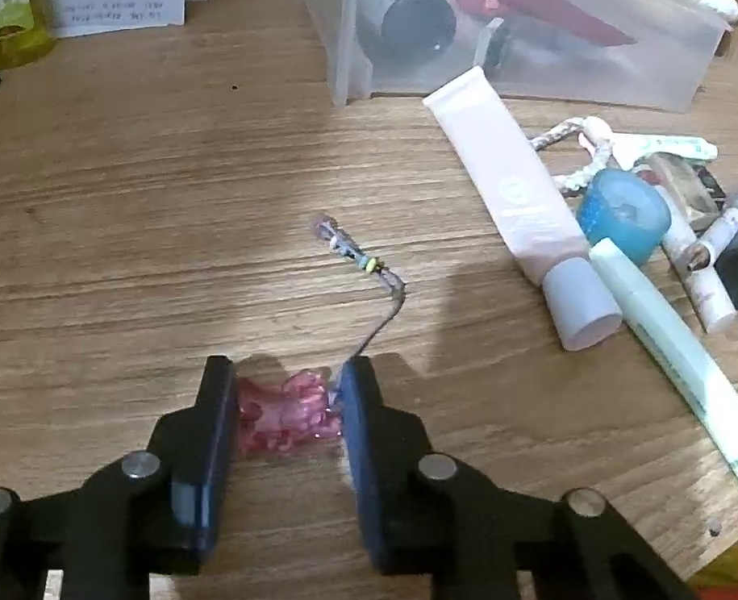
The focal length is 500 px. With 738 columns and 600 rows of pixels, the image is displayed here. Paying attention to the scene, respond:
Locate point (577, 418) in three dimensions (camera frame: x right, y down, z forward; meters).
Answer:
(0.063, 0.036, 0.137)

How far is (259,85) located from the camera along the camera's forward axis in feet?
0.727

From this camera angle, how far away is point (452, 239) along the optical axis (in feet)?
0.570

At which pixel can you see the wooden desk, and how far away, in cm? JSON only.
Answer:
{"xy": [97, 228], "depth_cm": 15.5}

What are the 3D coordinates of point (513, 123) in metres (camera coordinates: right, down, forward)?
(0.063, -0.072, 0.195)

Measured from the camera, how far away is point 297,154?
7.55 inches

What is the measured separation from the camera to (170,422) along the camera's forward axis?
3.56 inches

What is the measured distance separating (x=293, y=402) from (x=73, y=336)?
0.228 ft

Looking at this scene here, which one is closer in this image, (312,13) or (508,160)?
(508,160)

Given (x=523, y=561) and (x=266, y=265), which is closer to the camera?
(x=523, y=561)

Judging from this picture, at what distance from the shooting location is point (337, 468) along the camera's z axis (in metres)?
0.120

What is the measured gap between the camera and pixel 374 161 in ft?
0.640

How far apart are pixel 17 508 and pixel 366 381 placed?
0.252 feet

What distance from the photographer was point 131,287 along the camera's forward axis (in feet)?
0.470

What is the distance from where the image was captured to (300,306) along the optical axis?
149mm

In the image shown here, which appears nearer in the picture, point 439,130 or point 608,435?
point 608,435

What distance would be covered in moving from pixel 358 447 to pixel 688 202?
184 millimetres

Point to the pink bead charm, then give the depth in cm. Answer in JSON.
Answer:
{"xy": [287, 414], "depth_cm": 12.4}

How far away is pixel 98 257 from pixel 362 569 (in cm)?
12.5
